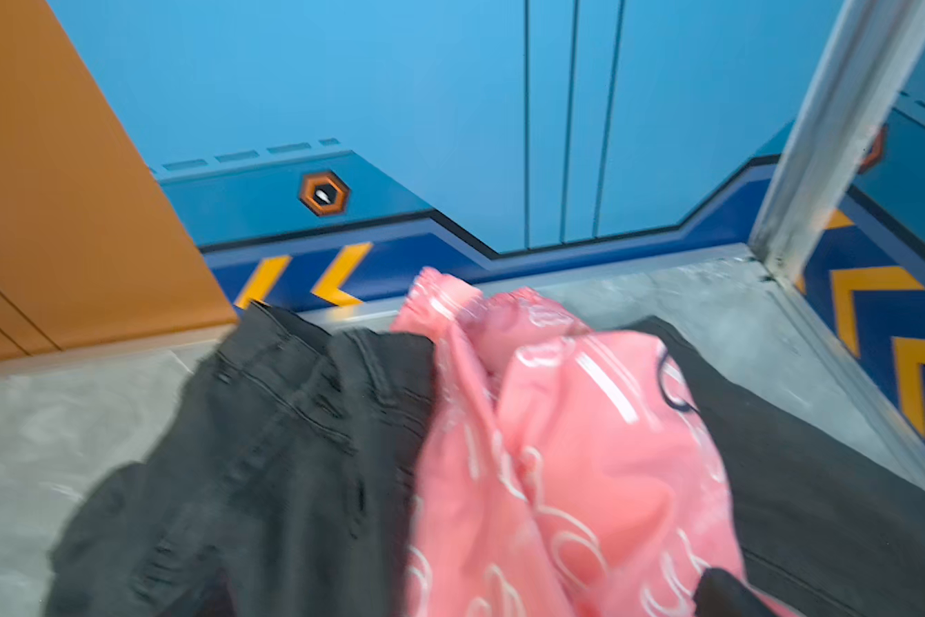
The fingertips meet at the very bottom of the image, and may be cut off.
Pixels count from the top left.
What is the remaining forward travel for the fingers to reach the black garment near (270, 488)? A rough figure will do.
17 centimeters
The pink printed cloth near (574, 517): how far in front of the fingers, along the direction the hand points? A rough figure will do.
7 centimeters
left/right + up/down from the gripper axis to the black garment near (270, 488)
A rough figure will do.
13 centimeters left and 14 centimeters down
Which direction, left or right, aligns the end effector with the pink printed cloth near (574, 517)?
right
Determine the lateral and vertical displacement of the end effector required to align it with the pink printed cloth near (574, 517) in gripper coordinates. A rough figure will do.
4 centimeters right and 6 centimeters down
